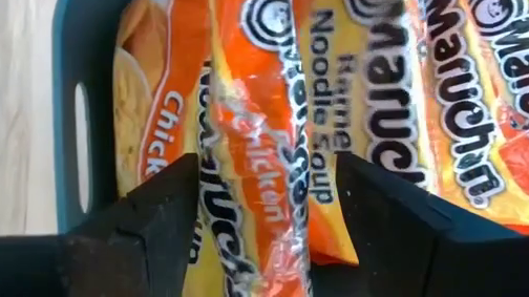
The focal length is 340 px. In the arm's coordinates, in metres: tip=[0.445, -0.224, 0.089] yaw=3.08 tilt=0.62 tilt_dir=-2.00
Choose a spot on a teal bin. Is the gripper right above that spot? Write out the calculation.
Teal bin: at (70, 108)
Spot straight below the gripper: (272, 166)
Gap right in the image ≈ -0.064 m
Gap up in the image ≈ 0.019 m
Image right, in the arm's axes = (cos(yaw), sin(yaw)) = (cos(3.08), sin(3.08)) = (-0.998, 0.062)
Image up, in the arm's axes = (-sin(yaw), cos(yaw)) = (-0.062, -0.998)
Move = gap right × image right + gap up × image up = -0.064 × (-0.998, 0.062) + 0.019 × (-0.062, -0.998) = (0.063, -0.023) m
Goal = tip + move = (0.445, -0.224) + (0.063, -0.023) = (0.508, -0.247) m
Length of the move = √(0.063² + (-0.023)²) = 0.067 m
Lined up (within 0.02 m)? 0.067 ≥ 0.02, so no
